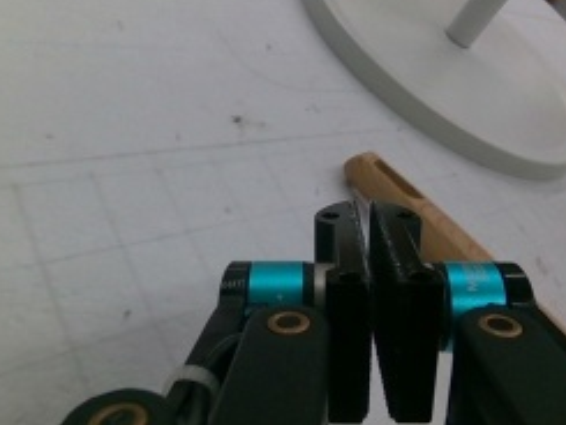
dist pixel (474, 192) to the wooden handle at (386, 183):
2.8 inches
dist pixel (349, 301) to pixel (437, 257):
4.2 inches
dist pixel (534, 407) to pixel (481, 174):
8.4 inches
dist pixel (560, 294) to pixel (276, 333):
7.6 inches
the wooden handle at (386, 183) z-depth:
7.3 inches
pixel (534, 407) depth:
2.0 inches
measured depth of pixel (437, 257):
6.8 inches
